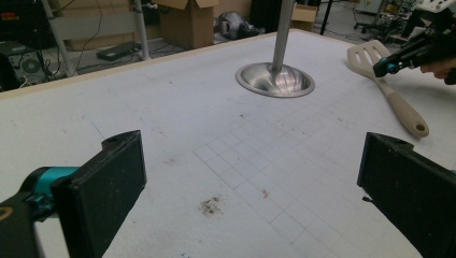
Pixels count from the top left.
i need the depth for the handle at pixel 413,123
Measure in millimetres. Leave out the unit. 323
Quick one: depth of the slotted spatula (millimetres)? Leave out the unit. 523
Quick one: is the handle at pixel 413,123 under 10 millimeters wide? no
